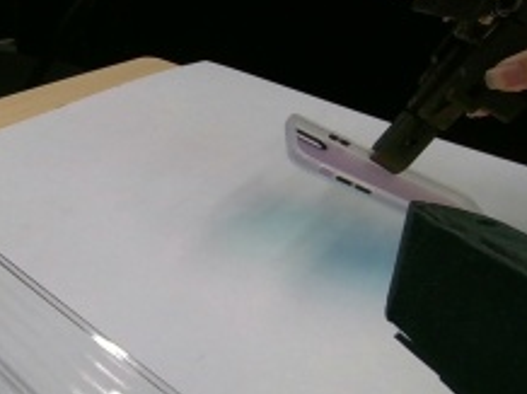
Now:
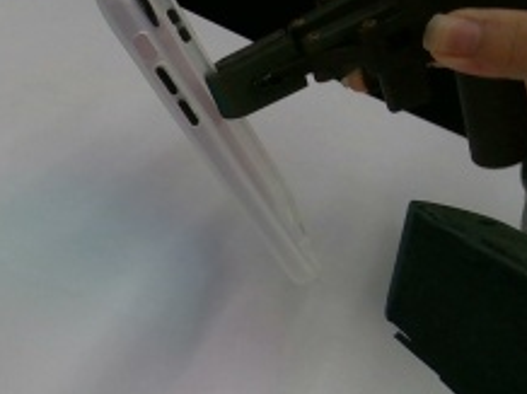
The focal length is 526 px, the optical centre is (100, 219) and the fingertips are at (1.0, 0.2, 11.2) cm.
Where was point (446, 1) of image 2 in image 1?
[488, 61]
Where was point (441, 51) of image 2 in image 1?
[503, 86]
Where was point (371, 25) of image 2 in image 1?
[451, 91]
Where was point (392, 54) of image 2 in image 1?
[477, 99]
